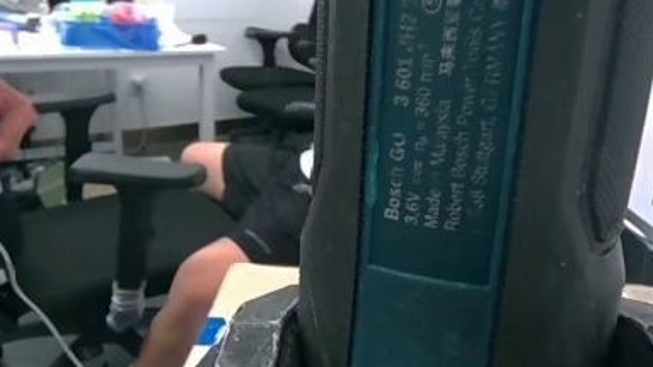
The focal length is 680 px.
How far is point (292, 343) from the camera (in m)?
0.077
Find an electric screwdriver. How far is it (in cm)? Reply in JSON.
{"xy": [483, 103], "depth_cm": 6.0}
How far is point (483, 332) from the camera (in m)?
0.066
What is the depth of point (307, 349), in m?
0.076
